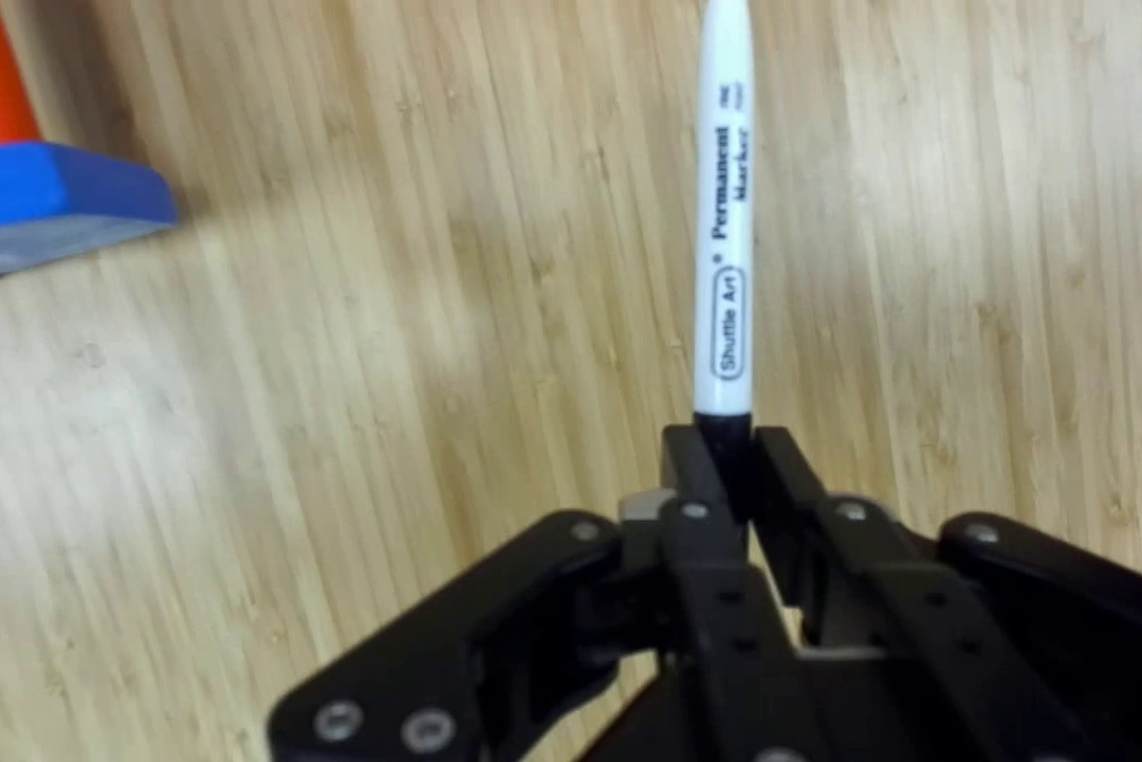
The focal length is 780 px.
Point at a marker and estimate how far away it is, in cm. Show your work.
Pixel: (736, 202)
Edge pixels: (696, 243), (752, 243)
Span in pixels = 752 - 696 = 56 px
True span: about 1.1 cm
Depth = focal length * true span / span in pixels = 780 * 1.1 / 56 = 15.3 cm
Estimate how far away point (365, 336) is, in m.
0.256
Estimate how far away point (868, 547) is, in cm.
11.7
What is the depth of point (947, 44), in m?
0.261
